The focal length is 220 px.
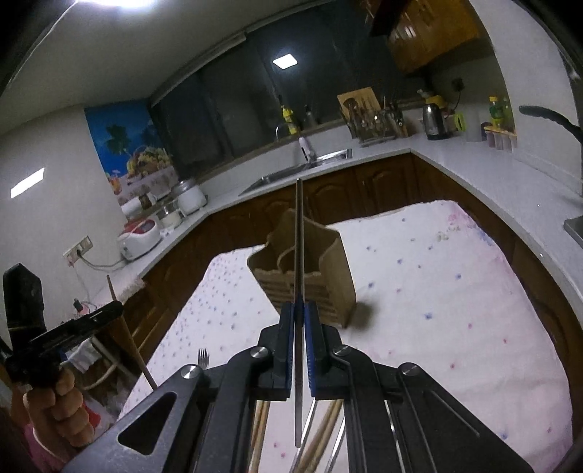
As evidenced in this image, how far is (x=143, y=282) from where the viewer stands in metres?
0.929

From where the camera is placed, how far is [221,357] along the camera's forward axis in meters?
0.369

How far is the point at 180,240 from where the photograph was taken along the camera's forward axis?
1250 millimetres

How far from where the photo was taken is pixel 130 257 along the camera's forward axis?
1197mm

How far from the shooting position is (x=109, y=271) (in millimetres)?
1149

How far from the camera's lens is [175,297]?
1128mm

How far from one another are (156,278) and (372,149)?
1.469 m

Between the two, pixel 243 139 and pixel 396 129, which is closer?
pixel 396 129

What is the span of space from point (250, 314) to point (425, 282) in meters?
0.347

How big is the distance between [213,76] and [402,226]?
85.08 inches

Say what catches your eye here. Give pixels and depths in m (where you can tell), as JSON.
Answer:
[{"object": "fork", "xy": [203, 358], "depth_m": 0.380}, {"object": "slim metal utensil", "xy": [299, 237]}, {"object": "kettle", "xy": [434, 121], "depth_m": 0.922}]

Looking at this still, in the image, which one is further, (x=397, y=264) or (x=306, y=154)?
(x=306, y=154)

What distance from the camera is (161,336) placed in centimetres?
97.0

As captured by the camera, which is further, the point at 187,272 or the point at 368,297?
the point at 187,272

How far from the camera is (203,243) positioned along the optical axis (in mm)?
1433

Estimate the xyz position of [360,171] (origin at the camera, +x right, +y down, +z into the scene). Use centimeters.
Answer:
(36.5, -43.2, 116.8)

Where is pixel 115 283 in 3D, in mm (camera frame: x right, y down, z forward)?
(-1044, 204, 978)

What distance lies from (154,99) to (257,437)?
9.182 feet
